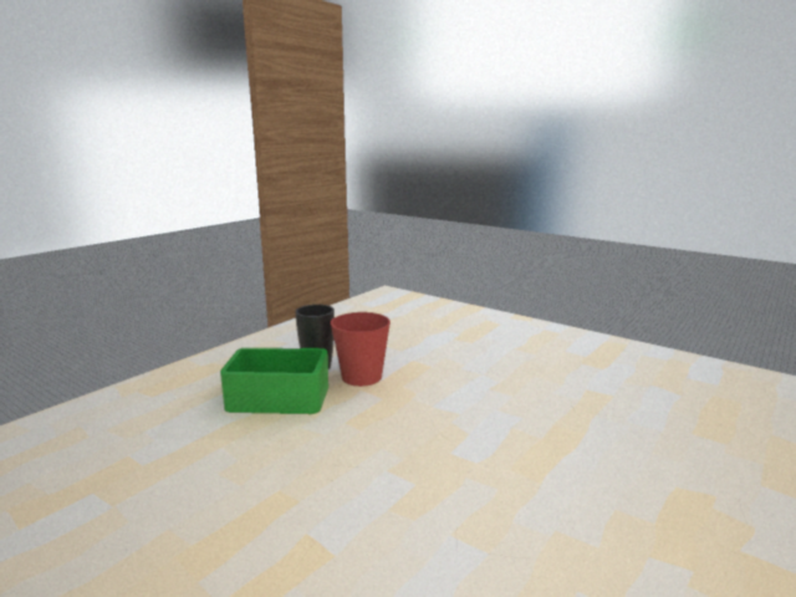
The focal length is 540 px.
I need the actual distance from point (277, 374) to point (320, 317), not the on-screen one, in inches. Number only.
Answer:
5.1
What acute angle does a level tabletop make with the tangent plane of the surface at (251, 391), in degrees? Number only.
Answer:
90
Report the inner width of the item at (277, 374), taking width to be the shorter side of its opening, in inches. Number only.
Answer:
2.9
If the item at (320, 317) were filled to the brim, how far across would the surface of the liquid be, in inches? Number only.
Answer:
2.1
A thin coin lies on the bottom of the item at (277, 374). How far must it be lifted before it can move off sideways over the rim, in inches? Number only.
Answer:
2.0
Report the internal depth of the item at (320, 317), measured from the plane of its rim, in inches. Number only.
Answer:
3.6
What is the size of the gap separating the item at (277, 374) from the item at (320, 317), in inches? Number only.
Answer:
1.1
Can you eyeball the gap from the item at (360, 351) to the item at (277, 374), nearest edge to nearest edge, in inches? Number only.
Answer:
0.7
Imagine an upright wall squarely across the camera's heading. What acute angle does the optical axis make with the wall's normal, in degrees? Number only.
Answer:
18
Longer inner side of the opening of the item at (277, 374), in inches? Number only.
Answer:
4.6
